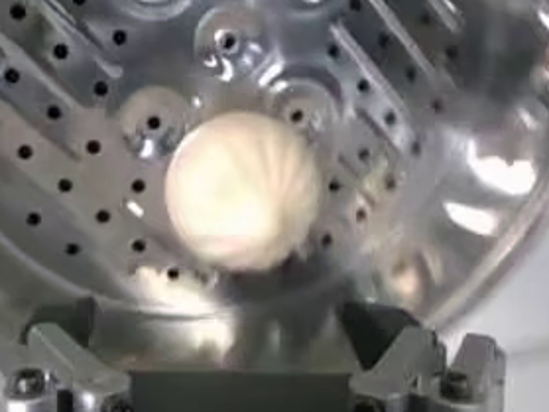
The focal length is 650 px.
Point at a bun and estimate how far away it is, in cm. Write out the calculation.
Location: (239, 190)
Edge pixels: (201, 261), (282, 121)
Apparent size = √((282 − 201)² + (261 − 121)²) = 162 px
Physical size ≈ 7.6 cm
Depth = focal length × physical size ÷ apparent size = 650 × 7.6 ÷ 162 = 30.5 cm
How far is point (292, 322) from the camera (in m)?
0.31
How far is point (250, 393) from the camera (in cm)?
15.8
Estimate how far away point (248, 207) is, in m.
0.29
